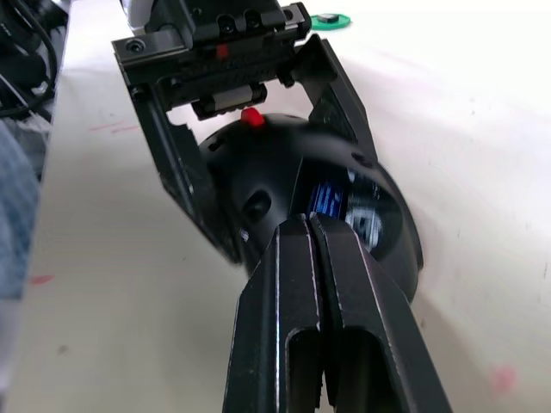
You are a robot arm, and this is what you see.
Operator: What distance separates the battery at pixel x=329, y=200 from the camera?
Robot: 0.111 meters
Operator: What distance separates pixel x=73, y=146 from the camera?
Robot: 0.202 meters
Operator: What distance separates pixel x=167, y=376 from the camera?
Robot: 0.098 meters
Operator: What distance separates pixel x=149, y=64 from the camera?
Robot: 0.119 meters
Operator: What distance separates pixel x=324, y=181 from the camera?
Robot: 0.112 meters
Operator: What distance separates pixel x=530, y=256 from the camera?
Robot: 0.115 meters
